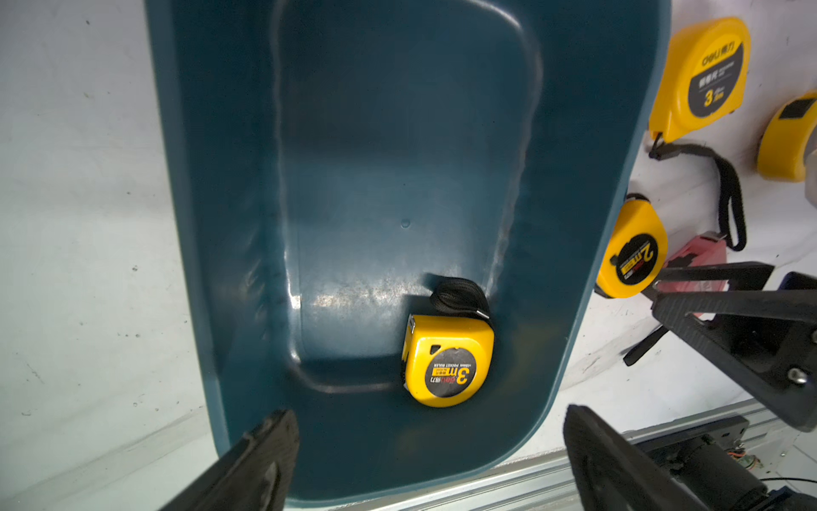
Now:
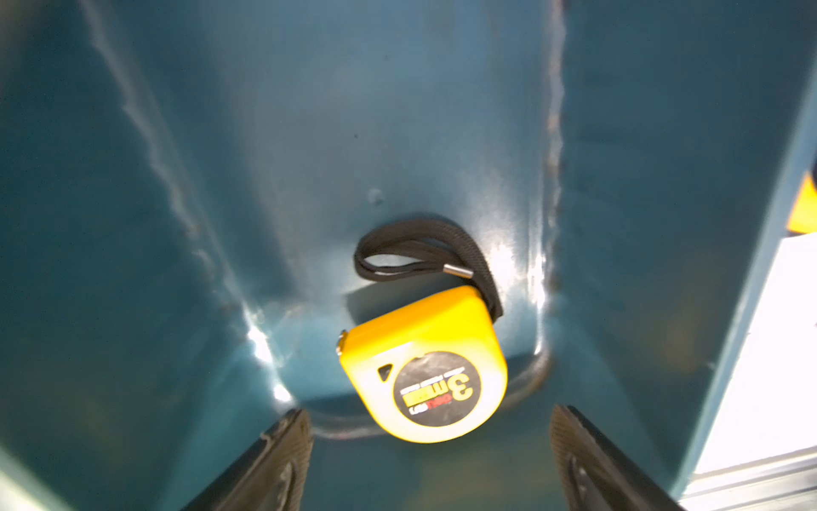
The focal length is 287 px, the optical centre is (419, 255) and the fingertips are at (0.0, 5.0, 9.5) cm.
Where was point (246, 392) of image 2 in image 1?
[270, 341]
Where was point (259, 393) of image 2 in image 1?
[280, 347]
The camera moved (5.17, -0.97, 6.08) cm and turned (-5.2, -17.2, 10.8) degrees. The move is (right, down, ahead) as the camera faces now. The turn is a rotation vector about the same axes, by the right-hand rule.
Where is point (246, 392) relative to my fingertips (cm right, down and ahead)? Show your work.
In image 1: (270, 341)
Lens distortion: small
Corrected for the turn = (270, 341) rotated by (5.2, 17.2, -10.8) degrees = (383, 323)
Shift in x = 383 − 246 = 137 px
Pixels from centre = 383 − 419 = -36 px
Depth = (focal length × move right − pixels from centre × move ahead) / shift = (287 × 5.17 − (-36) × 6.08) / 137 = (1483.79 − (-218.88)) / 137 = 1702.67 / 137 = 12.4 cm
Right of the camera ≈ -7.5 cm
Down from the camera ≈ 5.5 cm
From the fingertips = (right, down, depth) − fingertips = (-7.5, 5.5, 12.4) − (0.0, 5.0, 9.5) = (-7.5, 0.5, 2.9) cm
Would closing now pinch that exact spot? no
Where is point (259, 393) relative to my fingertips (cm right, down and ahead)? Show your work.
In image 1: (280, 347)
Lens distortion: small
Corrected for the turn = (280, 347) rotated by (5.2, 17.2, -10.8) degrees = (392, 327)
Shift in x = 392 − 259 = 133 px
Pixels from centre = 392 − 419 = -27 px
Depth = (focal length × move right − pixels from centre × move ahead) / shift = (287 × 5.17 − (-27) × 6.08) / 133 = (1483.79 − (-164.16)) / 133 = 1647.95 / 133 = 12.4 cm
Right of the camera ≈ -7.0 cm
Down from the camera ≈ 5.5 cm
From the fingertips = (right, down, depth) − fingertips = (-7.0, 5.5, 12.4) − (0.0, 5.0, 9.5) = (-7.0, 0.5, 2.9) cm
Would closing now pinch that exact spot? no
